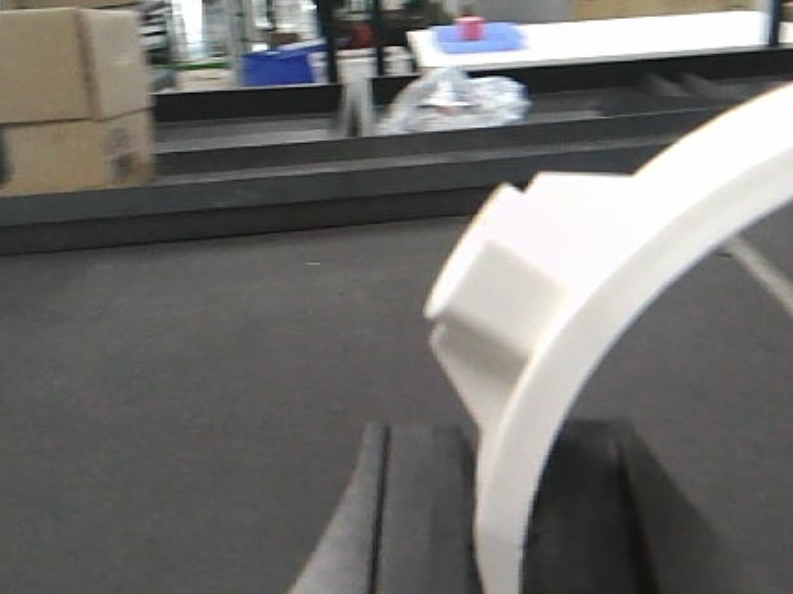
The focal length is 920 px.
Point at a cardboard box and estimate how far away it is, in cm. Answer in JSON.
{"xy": [26, 102], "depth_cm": 110.1}
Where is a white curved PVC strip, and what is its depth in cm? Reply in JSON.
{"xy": [558, 261], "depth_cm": 10.1}
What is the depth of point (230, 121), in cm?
177.2
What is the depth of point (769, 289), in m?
0.978
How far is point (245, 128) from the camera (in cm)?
173.6
